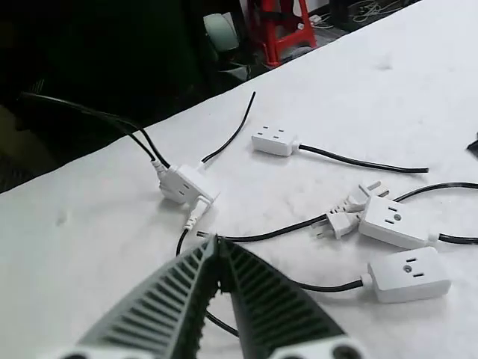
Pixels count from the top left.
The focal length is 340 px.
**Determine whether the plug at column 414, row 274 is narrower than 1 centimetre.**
no

